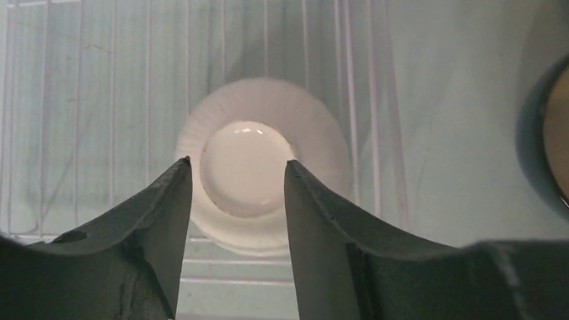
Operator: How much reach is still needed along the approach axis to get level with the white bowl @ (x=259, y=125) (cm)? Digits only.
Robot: 4.2
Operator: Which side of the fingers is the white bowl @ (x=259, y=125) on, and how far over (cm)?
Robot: 1.2 to the right
